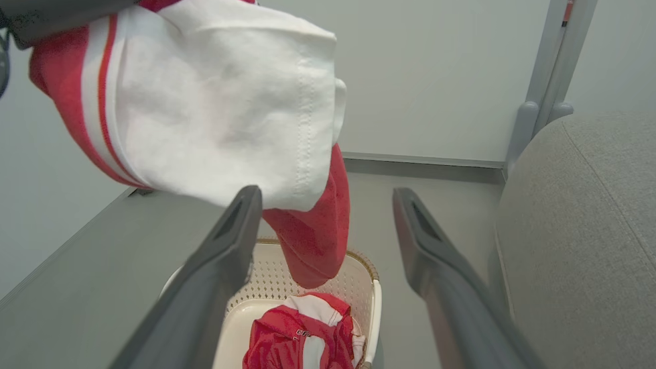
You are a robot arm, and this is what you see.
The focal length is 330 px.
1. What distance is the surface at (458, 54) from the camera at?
Roughly 70.4 centimetres.
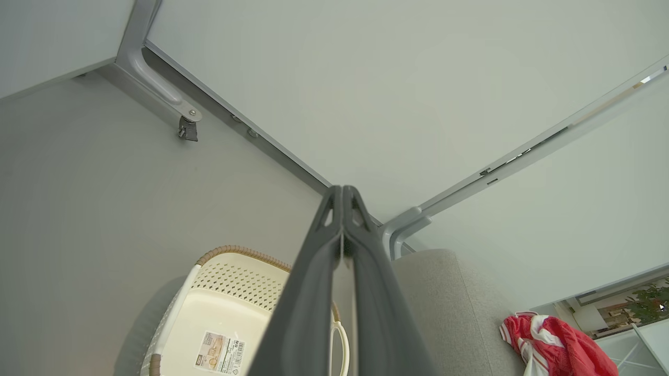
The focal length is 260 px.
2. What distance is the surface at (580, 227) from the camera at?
Roughly 92.9 centimetres.
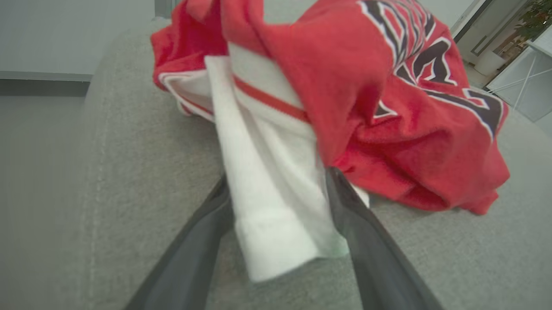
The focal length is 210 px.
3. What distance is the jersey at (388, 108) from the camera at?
Roughly 10.5 centimetres.
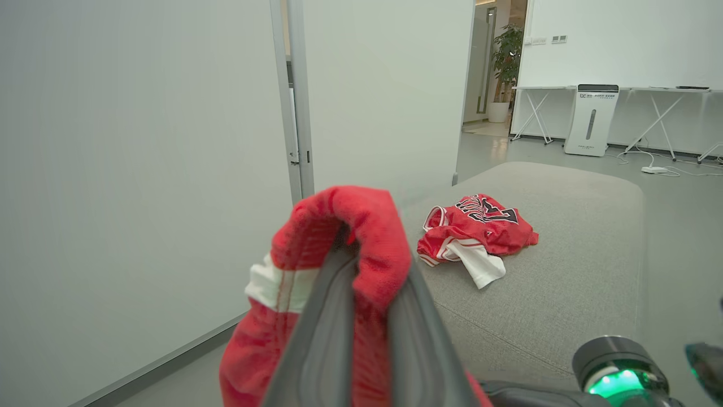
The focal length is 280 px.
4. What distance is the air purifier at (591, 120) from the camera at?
Roughly 253.3 centimetres.
